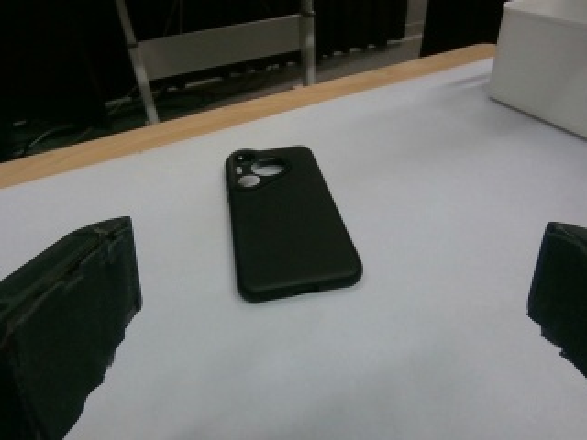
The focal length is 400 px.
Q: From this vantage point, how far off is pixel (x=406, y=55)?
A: 247.8 centimetres.
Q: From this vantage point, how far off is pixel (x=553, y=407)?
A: 18.2 centimetres.
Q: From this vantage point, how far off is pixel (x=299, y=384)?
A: 19.7 centimetres.
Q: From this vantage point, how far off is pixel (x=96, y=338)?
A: 7.4 centimetres.
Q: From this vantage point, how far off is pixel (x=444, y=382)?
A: 19.4 centimetres.
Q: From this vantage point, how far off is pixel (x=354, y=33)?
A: 247.4 centimetres.
